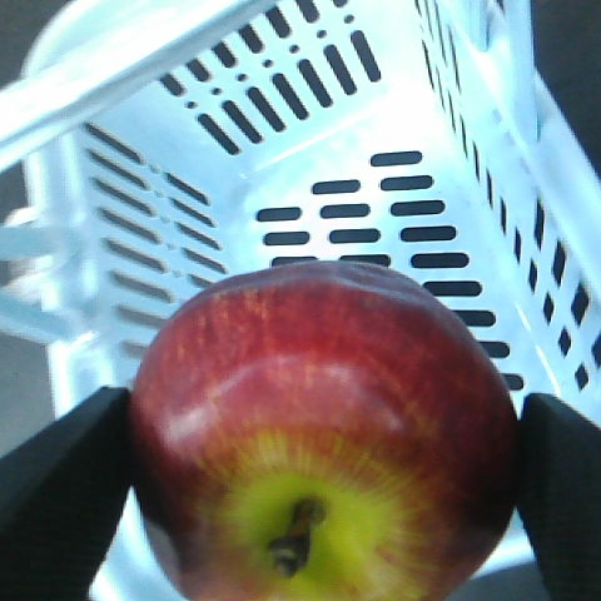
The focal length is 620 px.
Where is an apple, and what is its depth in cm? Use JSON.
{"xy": [323, 422], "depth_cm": 9.7}
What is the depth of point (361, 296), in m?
0.108
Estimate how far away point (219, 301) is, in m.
0.113
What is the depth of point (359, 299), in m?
0.108
